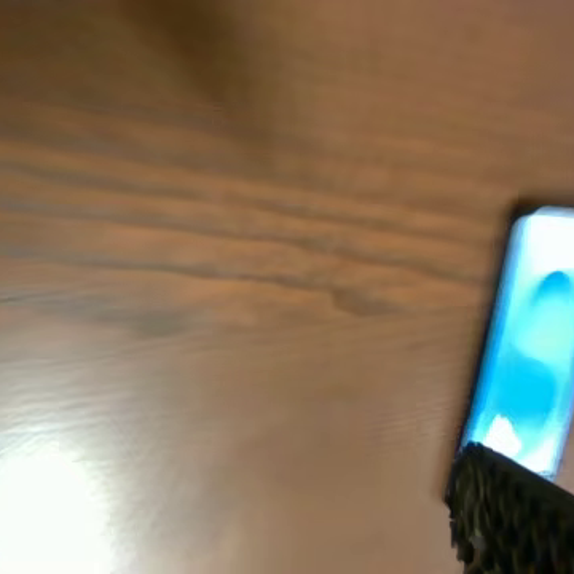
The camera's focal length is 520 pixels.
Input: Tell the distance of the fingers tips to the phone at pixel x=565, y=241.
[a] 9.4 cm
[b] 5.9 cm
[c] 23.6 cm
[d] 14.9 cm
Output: c
